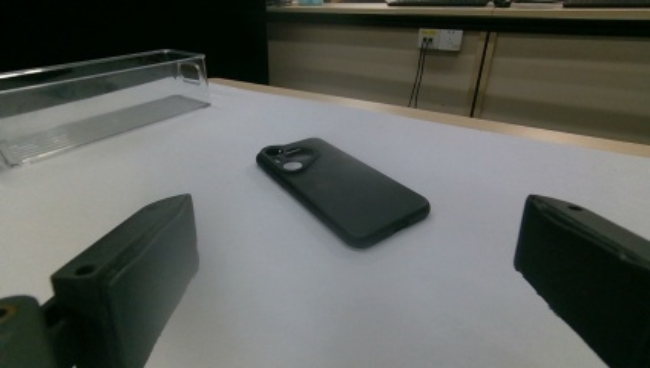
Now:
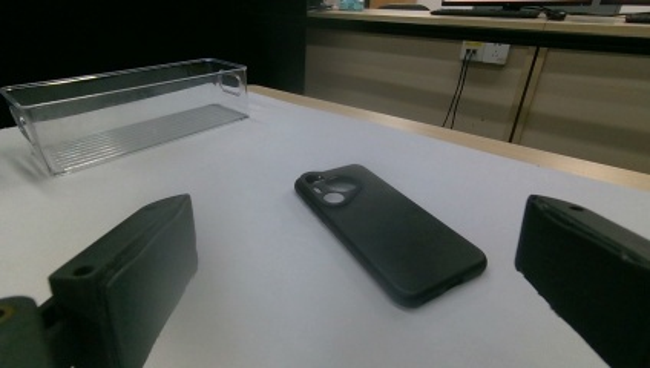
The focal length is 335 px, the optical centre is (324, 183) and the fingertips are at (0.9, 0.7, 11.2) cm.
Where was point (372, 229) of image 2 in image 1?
[328, 188]
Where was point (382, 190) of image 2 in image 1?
[337, 156]
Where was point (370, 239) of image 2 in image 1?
[325, 196]
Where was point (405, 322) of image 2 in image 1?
[357, 260]
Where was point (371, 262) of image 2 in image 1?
[326, 214]
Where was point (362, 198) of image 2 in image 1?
[319, 164]
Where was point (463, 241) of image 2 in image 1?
[409, 191]
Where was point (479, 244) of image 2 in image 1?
[423, 193]
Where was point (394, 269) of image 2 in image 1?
[347, 217]
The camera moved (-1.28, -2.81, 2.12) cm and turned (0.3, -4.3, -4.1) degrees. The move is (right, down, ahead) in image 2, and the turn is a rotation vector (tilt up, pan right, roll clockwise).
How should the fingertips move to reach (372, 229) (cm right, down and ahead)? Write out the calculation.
In image 1: (328, 188)
Lens distortion: small
Corrected for the turn = (328, 188) rotated by (-0.3, 4.3, 4.1) degrees = (353, 191)
Shift in y = 191 - 229 = -38 px
Pixels from centre = 191 - 183 = 8 px
Depth = (focal length × move down - pixels from centre × move ahead) / shift = (335 × (-2.81) - 8 × 2.12) / (-38) = (-941.35 - 16.96) / (-38) = -958.31 / (-38) = 25.2 cm
Right of the camera = (x - centre x) × depth / focal length = (372 - 324) × 25.2 / 335 = 3.6 cm
Down from the camera = (y - centre y) × depth / focal length = (229 - 183) × 25.2 / 335 = 3.5 cm
Offset = (right, down, depth) - fingertips = (3.6, 3.5, 25.2) - (0.9, 0.7, 11.2) = (2.7, 2.8, 14.0) cm
If I closed now, would that point be between the fingertips? no
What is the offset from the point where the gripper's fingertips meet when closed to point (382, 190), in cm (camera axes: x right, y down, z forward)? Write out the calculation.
In image 1: (337, 156)
Lens distortion: small
Corrected for the turn = (337, 156) rotated by (-0.3, 4.3, 4.1) degrees = (364, 160)
Shift in y = 160 - 190 = -30 px
Pixels from centre = 160 - 183 = -23 px
Depth = (focal length × move down - pixels from centre × move ahead) / shift = (335 × (-2.81) - (-23) × 2.12) / (-30) = (-941.35 - (-48.76)) / (-30) = -892.59 / (-30) = 29.8 cm
Right of the camera = (x - centre x) × depth / focal length = (382 - 324) × 29.8 / 335 = 5.2 cm
Down from the camera = (y - centre y) × depth / focal length = (190 - 183) × 29.8 / 335 = 0.6 cm
Offset = (right, down, depth) - fingertips = (5.2, 0.6, 29.8) - (0.9, 0.7, 11.2) = (4.3, -0.1, 18.6) cm
If I closed now, would that point be between the fingertips? no
